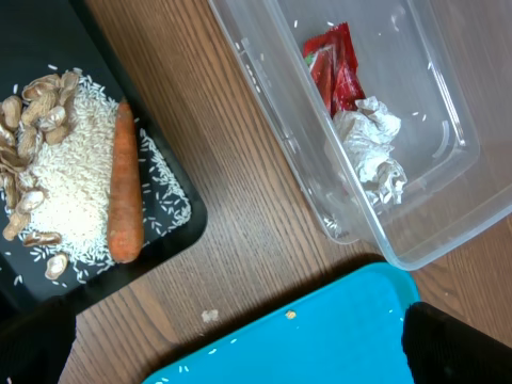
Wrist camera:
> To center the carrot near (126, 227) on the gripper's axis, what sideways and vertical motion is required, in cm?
To center the carrot near (126, 227) on the tool axis, the gripper moves 8.7 centimetres to the left and 6.7 centimetres down.
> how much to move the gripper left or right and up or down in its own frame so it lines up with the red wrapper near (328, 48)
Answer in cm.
The gripper should go 7.3 centimetres to the right and 5.4 centimetres up.
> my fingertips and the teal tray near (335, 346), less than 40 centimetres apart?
Yes
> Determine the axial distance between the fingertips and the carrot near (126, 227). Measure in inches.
About 6.1 inches.
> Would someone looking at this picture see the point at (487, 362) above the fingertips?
No.
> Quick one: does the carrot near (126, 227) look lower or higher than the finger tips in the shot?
The carrot near (126, 227) is higher in the shot.
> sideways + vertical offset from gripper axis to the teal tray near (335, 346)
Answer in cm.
The alignment correction needed for the teal tray near (335, 346) in the gripper's own frame is 9.7 centimetres to the right and 22.4 centimetres down.
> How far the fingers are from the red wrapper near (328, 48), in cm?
26.0 centimetres from the fingertips.
